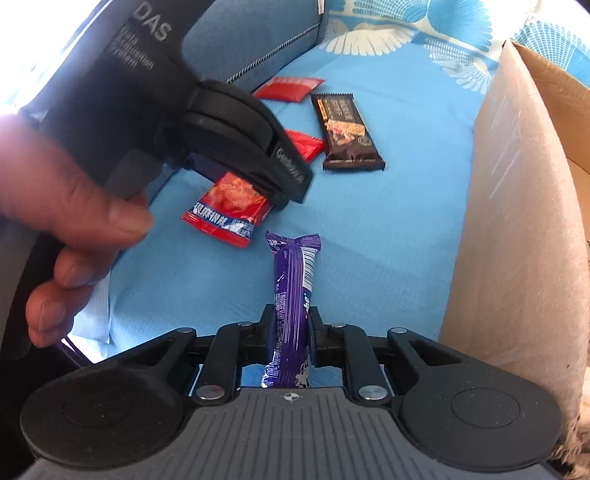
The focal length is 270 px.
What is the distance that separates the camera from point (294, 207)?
224 mm

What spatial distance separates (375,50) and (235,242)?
0.409 m

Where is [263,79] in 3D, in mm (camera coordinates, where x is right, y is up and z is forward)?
(-41, 242, 341)

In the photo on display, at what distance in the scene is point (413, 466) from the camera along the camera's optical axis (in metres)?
0.033

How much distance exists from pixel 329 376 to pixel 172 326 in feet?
0.378

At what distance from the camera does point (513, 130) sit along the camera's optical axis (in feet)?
0.427

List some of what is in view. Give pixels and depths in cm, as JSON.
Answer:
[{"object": "purple wrapped bar", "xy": [293, 287], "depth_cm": 13.2}]

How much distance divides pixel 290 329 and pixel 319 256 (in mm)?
89

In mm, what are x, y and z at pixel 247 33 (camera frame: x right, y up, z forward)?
(-56, 266, 261)

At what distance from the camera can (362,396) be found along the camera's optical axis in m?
0.055

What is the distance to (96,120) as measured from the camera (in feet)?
0.206

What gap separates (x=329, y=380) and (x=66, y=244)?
15.7 centimetres

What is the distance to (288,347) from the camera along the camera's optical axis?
118mm

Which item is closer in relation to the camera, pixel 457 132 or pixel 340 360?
pixel 340 360

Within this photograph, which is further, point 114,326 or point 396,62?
point 396,62

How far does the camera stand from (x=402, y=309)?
17.6 centimetres

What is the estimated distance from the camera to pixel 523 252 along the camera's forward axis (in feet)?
0.298
